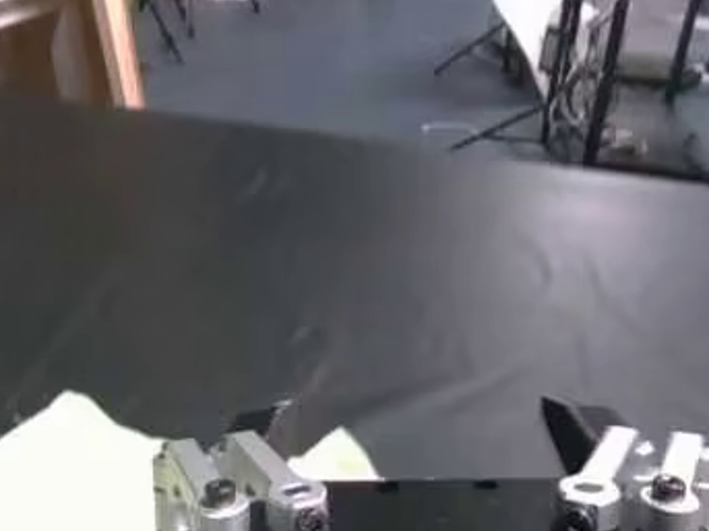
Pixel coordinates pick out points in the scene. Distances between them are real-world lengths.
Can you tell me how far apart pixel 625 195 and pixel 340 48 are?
10.994 ft

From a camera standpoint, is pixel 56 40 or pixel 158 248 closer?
pixel 158 248

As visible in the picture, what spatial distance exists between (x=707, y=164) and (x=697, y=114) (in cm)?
55.9

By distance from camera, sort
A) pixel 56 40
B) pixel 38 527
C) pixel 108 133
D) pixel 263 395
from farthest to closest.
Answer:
pixel 56 40
pixel 108 133
pixel 263 395
pixel 38 527

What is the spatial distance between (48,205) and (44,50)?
90.9cm

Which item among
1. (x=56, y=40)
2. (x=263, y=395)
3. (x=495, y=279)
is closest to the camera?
(x=263, y=395)

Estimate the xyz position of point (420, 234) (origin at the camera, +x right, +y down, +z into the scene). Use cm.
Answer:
(4.0, -1.9, 40.5)

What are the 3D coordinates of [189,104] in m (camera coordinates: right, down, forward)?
(-0.680, -0.667, 2.842)

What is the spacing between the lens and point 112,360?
0.31 m

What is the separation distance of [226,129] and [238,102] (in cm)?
245.3

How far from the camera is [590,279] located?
0.37 m

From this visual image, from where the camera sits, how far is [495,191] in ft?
1.49

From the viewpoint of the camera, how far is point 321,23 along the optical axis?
4.00 metres

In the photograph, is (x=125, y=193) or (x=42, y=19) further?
(x=42, y=19)

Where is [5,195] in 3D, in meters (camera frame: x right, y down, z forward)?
(-0.219, -0.044, 0.438)

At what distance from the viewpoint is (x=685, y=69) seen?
10.455 ft

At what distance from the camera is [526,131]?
2610 mm

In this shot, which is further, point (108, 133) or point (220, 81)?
point (220, 81)

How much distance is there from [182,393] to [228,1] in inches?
178.69

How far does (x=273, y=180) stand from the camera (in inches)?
18.08

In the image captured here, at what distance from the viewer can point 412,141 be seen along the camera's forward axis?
2.57m

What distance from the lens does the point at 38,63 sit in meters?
1.22

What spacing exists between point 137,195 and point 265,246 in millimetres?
104
